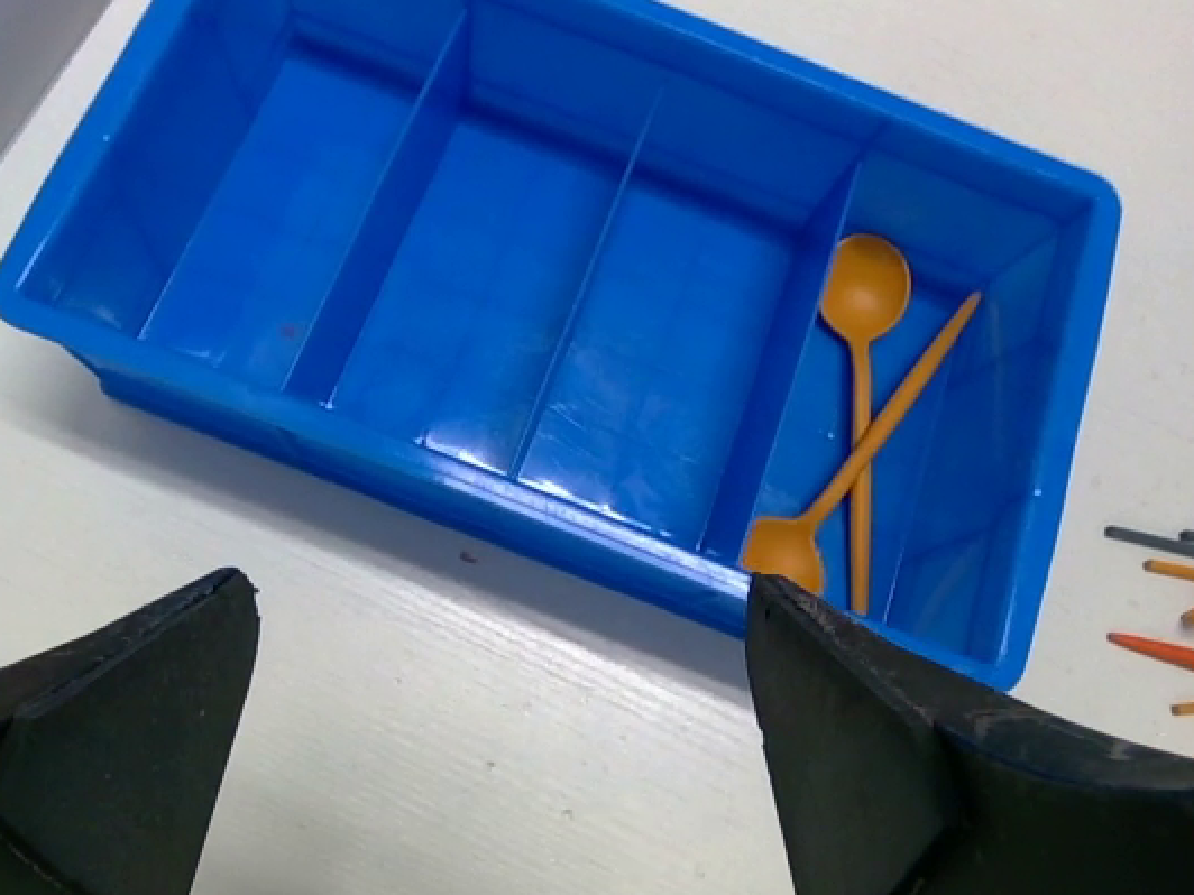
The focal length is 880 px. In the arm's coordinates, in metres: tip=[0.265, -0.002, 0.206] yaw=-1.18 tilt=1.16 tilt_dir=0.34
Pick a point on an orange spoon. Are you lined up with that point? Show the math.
Orange spoon: at (782, 546)
Spot straight below the gripper: (448, 673)
Gap right in the picture ≈ 0.126 m
Gap up in the picture ≈ 0.049 m
Picture right, in the arm's axes = (cos(yaw), sin(yaw)) = (cos(-1.18), sin(-1.18)) = (0.381, -0.925)
Picture up, in the arm's axes = (-sin(yaw), cos(yaw)) = (0.925, 0.381)
Move = gap right × picture right + gap up × picture up = 0.126 × (0.381, -0.925) + 0.049 × (0.925, 0.381) = (0.093, -0.098) m
New position = tip + move = (0.265, -0.002) + (0.093, -0.098) = (0.358, -0.100) m
Distance to move = √(0.093² + (-0.098)²) = 0.135 m
Lined up (within 0.02 m)? 0.135 ≥ 0.02, so no
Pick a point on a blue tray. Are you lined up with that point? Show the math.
Blue tray: at (458, 227)
Spot straight below the gripper: (448, 673)
Gap right in the picture ≈ -0.002 m
Gap up in the picture ≈ 0.187 m
Picture right, in the arm's axes = (cos(yaw), sin(yaw)) = (cos(-1.18), sin(-1.18)) = (0.381, -0.925)
Picture up, in the arm's axes = (-sin(yaw), cos(yaw)) = (0.925, 0.381)
Move = gap right × picture right + gap up × picture up = -0.002 × (0.381, -0.925) + 0.187 × (0.925, 0.381) = (0.172, 0.073) m
New position = tip + move = (0.265, -0.002) + (0.172, 0.073) = (0.437, 0.071) m
Distance to move = √(0.172² + 0.073²) = 0.187 m
Lined up (within 0.02 m)? 0.187 ≥ 0.02, so no
